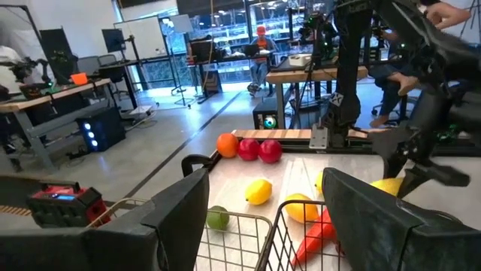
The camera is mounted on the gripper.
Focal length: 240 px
Let me know whether the yellow lemon @ 259,188 exceeds 20 millimeters in width. (yes/no)
yes
I want to know how far the yellow lemon @ 259,188 is from the camera.
553 millimeters
